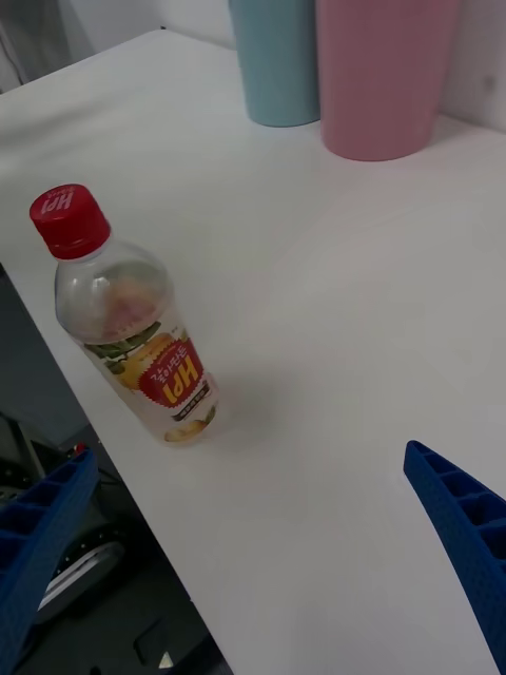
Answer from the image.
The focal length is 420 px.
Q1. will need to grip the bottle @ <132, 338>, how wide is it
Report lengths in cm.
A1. Somewhere near 6.3 centimeters.

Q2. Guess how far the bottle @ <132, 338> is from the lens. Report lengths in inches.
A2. Maybe 9.0 inches.

